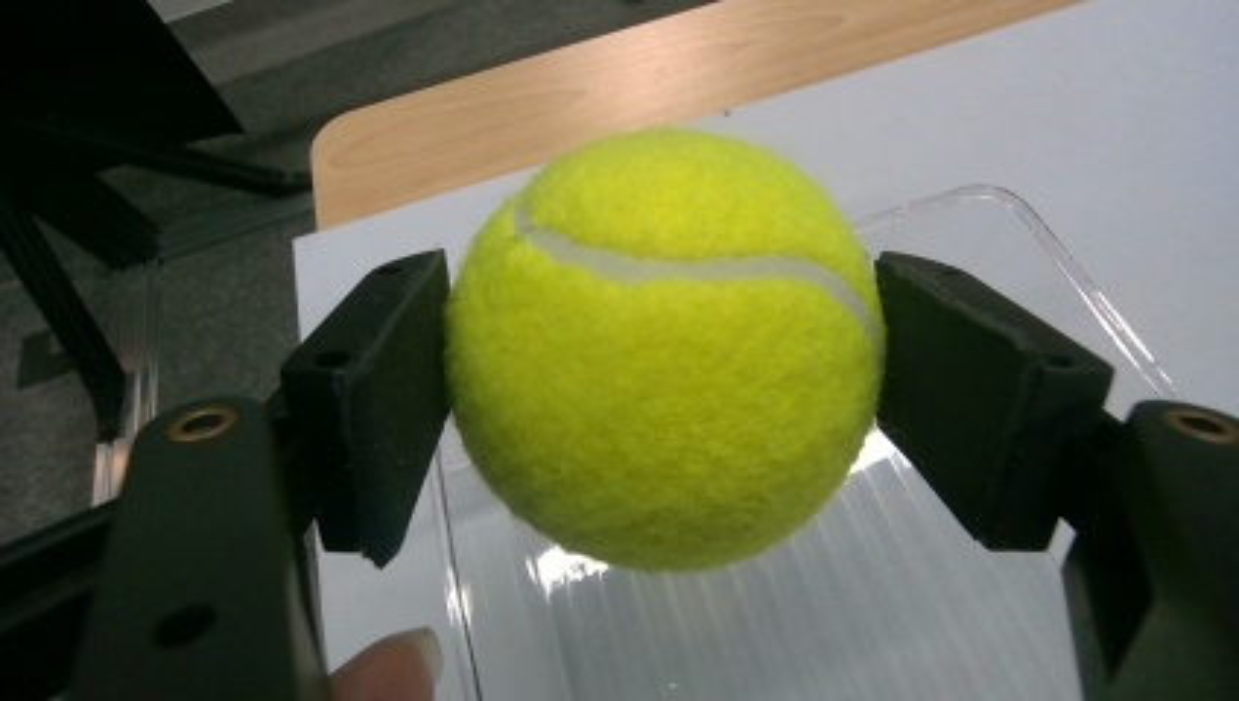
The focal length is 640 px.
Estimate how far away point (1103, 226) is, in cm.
23.6
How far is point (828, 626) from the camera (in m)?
0.183
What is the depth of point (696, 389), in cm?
6.6
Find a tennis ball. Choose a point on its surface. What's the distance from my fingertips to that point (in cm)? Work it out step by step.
Where the fingertips would meet: at (647, 323), depth: about 10.8 cm
Tennis ball: at (664, 313), depth: about 6.3 cm
Forward = object depth - fingertip depth = 6.3 - 10.8 = -4.5 cm
Right of the fingertips: about 0.0 cm
Down from the fingertips: about 0.1 cm
Total distance = sqrt(forward^2 + right^2 + down^2) = sqrt((-4.5)^2 + 0.0^2 + 0.1^2) = 4.5 cm
